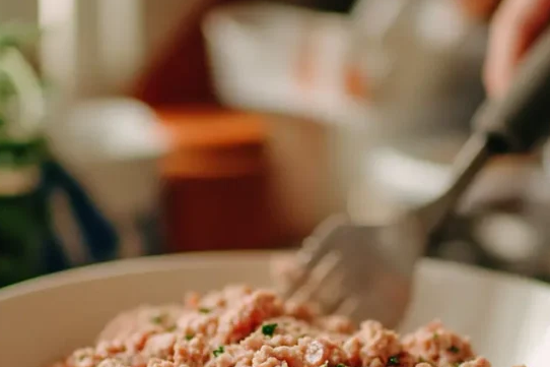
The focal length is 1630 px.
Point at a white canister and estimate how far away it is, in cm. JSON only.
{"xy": [111, 169], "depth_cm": 94.4}
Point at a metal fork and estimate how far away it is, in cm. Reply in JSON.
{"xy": [403, 243], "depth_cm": 72.3}
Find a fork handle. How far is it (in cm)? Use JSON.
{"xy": [543, 81], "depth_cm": 73.8}
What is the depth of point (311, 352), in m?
0.601
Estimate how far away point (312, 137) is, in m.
1.328
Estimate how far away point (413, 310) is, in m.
0.731
